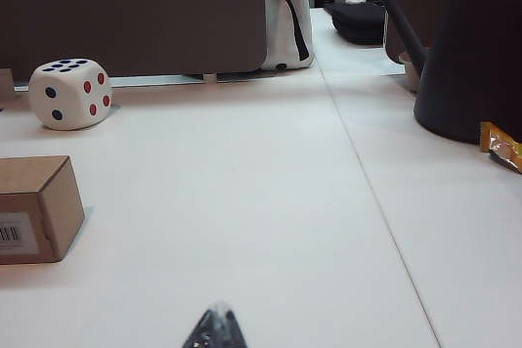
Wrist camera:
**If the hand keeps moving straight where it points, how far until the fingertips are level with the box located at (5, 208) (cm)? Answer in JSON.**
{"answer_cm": 20.0}

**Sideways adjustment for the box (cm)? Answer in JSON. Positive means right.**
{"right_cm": -19.3}

